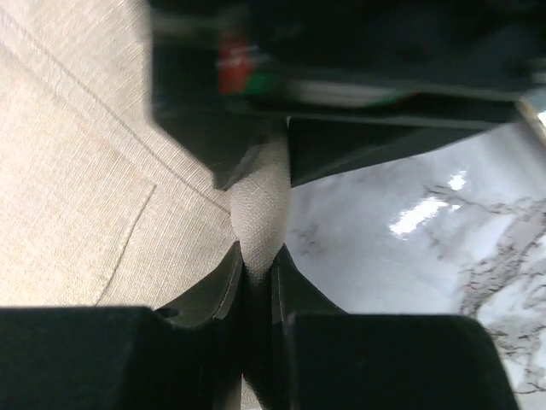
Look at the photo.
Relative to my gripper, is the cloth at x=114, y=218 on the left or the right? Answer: Left.
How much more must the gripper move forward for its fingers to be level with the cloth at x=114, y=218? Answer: 0.020m.
